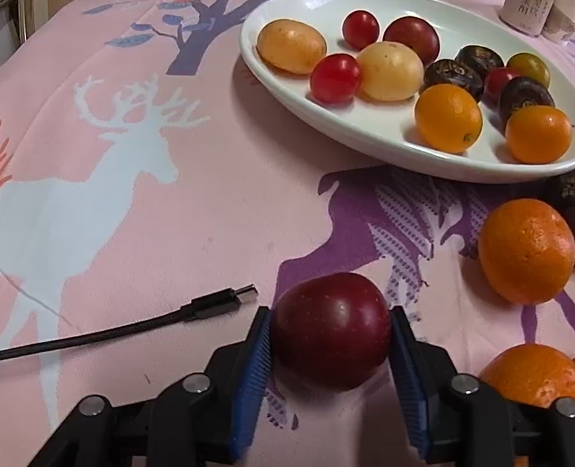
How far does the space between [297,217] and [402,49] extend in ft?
0.397

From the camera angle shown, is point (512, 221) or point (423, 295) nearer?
point (512, 221)

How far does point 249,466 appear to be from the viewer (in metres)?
0.101

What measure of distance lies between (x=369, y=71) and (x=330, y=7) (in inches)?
4.99

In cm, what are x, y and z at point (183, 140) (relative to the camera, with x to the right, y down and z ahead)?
(-5.8, -5.1, 18.7)

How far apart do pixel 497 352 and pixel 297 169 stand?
0.422 feet

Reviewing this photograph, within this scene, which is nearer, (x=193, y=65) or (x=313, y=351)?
(x=313, y=351)

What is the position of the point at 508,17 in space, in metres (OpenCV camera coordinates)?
(0.294, -0.301, 0.352)

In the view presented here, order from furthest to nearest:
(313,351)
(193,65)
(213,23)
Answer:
(213,23) > (193,65) > (313,351)

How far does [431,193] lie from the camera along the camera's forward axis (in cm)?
17.0

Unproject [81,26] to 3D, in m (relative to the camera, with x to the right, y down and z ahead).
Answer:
(-0.229, -0.217, 0.286)

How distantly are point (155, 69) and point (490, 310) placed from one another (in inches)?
10.32

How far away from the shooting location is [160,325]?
0.128 m

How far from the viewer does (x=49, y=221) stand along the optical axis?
0.149 metres

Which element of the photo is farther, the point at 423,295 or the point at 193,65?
the point at 193,65

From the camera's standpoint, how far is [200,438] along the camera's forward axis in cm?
6.7

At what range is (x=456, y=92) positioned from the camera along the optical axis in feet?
0.510

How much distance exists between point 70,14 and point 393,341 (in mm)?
476

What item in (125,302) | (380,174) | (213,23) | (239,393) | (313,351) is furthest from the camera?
(213,23)

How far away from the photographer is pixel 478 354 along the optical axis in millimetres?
124

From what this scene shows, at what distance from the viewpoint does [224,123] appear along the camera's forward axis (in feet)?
0.644

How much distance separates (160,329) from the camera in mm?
128

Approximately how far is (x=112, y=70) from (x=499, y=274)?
28.0 centimetres
